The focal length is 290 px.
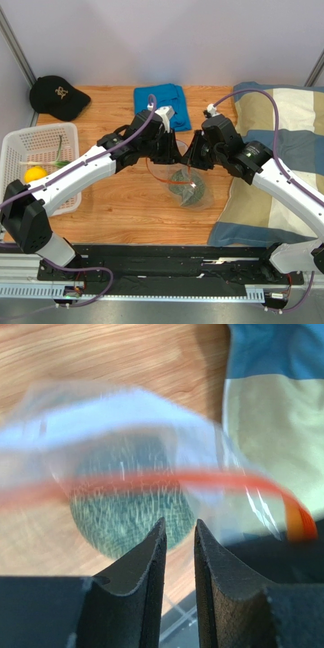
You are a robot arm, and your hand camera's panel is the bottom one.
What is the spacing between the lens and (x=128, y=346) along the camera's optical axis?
1.074ft

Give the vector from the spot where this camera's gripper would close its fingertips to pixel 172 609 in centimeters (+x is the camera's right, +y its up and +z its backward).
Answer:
(0.6, -14.8, -24.6)

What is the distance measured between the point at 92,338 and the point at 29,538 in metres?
0.215

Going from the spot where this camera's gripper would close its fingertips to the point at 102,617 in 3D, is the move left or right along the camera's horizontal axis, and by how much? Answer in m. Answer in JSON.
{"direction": "left", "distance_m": 0.018}

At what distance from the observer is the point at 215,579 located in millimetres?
76

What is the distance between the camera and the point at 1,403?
0.278m

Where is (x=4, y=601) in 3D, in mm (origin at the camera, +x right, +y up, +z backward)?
(-17, -13, -33)

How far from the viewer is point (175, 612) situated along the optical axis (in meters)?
0.397

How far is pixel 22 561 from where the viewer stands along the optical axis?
30.0cm

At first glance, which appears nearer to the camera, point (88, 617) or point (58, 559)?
point (88, 617)

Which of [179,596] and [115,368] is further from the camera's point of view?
[179,596]

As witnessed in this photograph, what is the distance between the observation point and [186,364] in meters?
0.363

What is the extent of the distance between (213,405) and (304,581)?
1.041 feet

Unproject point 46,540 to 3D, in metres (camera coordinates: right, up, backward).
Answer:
(-0.118, -0.056, -0.308)

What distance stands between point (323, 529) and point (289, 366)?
250mm

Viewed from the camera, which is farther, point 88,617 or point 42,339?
point 42,339

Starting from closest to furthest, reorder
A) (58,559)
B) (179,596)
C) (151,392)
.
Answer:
1. (58,559)
2. (151,392)
3. (179,596)

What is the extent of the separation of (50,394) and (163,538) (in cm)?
23.5

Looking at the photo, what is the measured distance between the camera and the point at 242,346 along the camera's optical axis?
1.098ft

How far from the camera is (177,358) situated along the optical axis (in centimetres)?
35.7

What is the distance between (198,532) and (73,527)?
0.225 meters

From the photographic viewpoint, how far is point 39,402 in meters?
0.292

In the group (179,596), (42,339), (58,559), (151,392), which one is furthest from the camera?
(179,596)

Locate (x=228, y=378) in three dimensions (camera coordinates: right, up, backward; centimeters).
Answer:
(8.2, 13.2, -35.6)

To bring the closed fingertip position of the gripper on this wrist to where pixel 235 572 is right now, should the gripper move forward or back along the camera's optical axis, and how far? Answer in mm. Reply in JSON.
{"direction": "back", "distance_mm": 66}

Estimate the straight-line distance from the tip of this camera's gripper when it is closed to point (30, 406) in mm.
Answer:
217

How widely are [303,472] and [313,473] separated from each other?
1.1 cm
